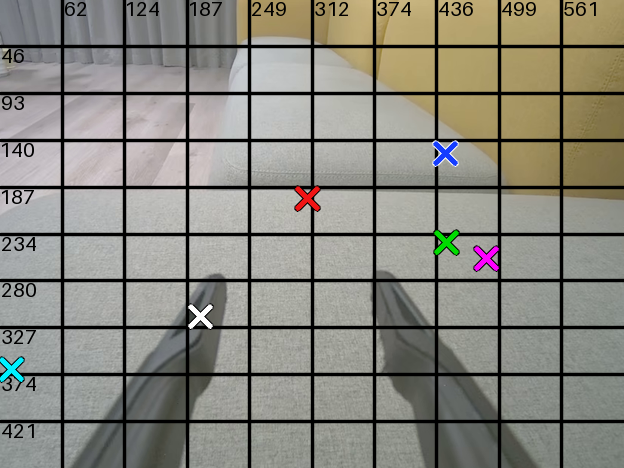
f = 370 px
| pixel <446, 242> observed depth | 0.372 metres |
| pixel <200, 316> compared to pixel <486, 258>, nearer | pixel <200, 316> |
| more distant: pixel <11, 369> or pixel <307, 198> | pixel <307, 198> |
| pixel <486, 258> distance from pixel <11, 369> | 0.383 metres |
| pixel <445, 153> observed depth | 0.718 metres |
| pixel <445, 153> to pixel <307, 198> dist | 0.380 metres |
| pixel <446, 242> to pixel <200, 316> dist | 0.329 metres |
